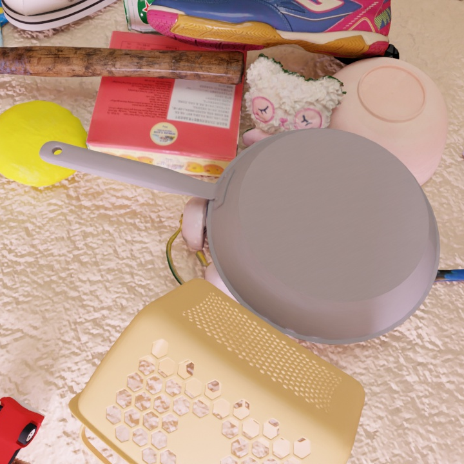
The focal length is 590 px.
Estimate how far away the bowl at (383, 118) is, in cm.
59.4
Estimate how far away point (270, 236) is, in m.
0.47
